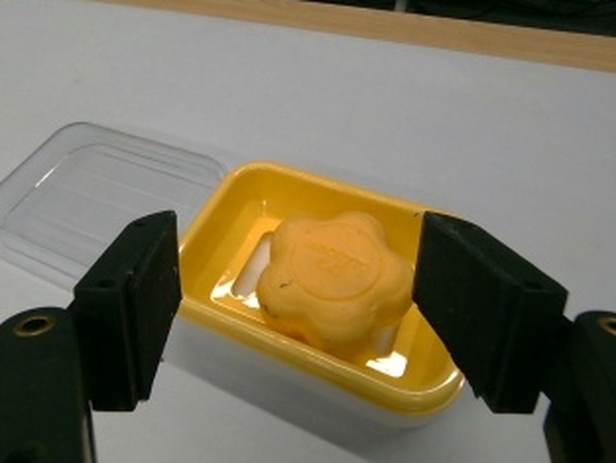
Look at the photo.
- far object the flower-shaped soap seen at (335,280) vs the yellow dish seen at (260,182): the yellow dish
